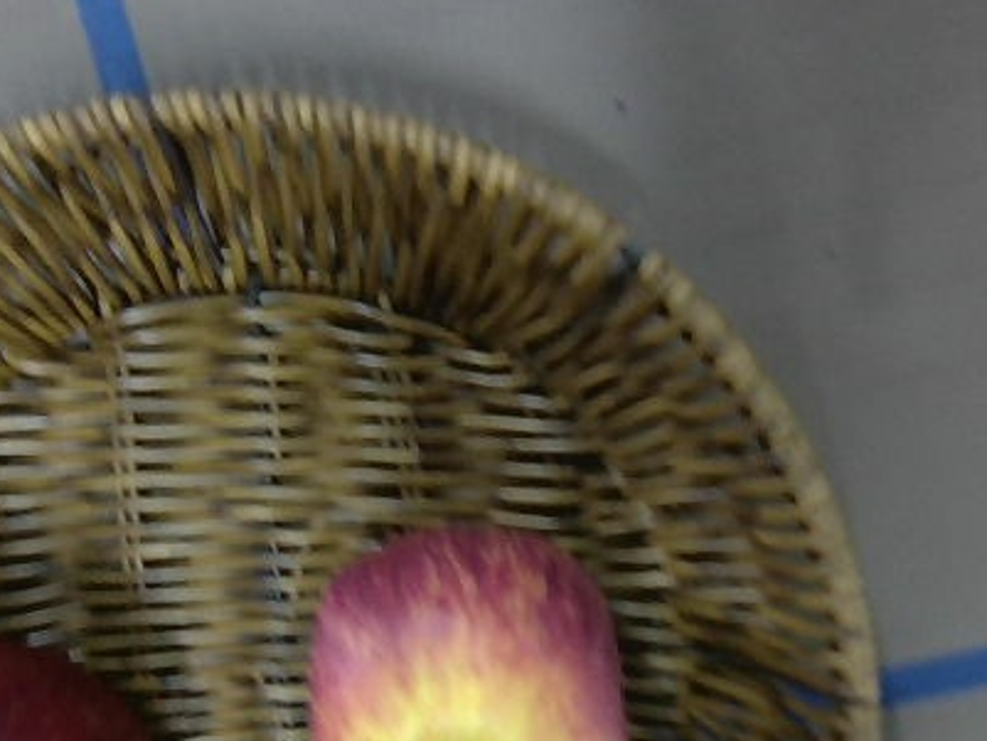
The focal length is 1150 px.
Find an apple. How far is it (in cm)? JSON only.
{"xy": [466, 673], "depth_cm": 21.4}
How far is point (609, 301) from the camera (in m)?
0.232
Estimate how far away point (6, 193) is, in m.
0.229
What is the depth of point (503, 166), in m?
0.220
